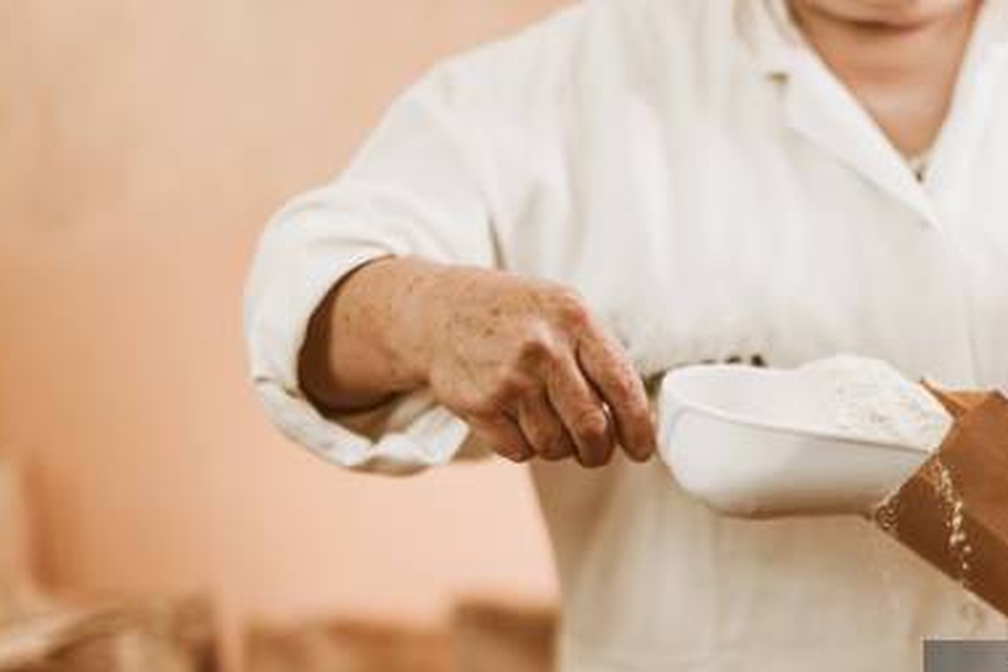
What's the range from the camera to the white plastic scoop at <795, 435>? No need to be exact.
1.2 metres

